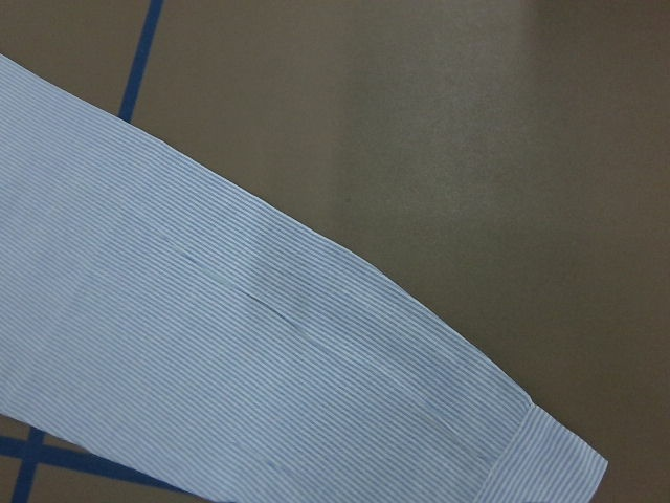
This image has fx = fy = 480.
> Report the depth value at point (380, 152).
289 millimetres.
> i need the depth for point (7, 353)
288 millimetres.
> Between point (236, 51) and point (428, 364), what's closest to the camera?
Point (428, 364).
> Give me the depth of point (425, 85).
295 millimetres.
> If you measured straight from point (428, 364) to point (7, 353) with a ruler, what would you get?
247 millimetres.
